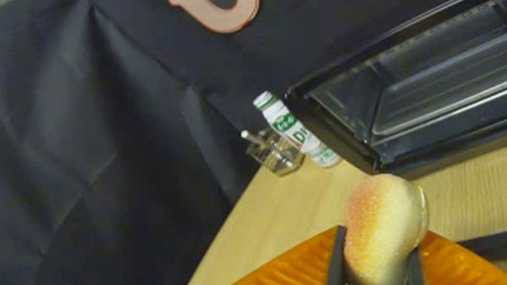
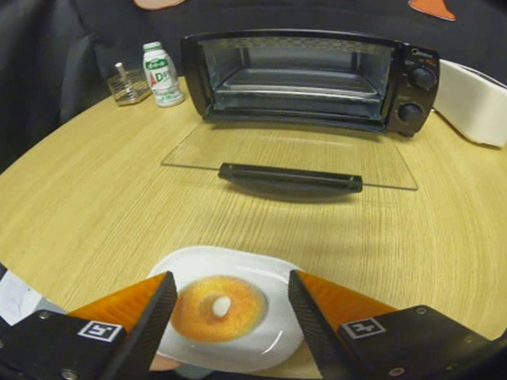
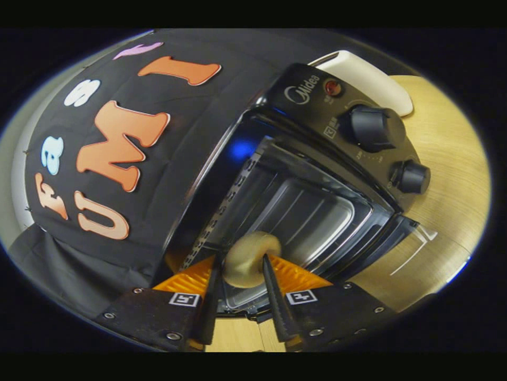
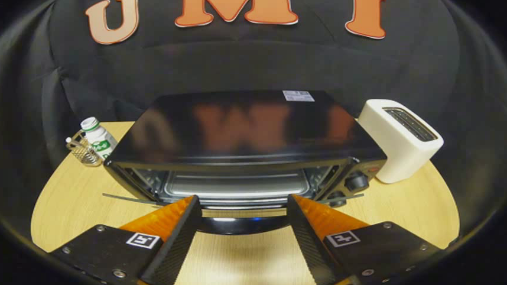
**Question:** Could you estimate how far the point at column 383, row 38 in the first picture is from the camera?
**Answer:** 278 millimeters.

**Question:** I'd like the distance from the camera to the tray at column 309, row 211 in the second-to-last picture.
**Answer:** 193 millimeters.

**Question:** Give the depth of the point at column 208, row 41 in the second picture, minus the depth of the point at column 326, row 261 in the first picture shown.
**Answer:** 192 millimeters.

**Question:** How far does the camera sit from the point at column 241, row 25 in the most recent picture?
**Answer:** 445 millimeters.

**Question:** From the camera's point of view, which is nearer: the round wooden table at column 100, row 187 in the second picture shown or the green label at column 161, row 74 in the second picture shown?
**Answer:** The round wooden table.

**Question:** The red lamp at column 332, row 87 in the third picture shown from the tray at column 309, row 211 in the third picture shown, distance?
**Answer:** 155 millimeters.

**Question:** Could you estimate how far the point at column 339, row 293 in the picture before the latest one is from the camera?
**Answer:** 63 millimeters.

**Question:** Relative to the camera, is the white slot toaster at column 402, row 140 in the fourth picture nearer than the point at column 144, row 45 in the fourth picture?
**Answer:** Yep.

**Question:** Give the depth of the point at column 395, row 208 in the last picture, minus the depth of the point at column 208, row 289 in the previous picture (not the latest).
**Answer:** 242 millimeters.

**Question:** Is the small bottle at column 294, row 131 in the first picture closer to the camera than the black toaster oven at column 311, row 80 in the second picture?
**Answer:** Nope.

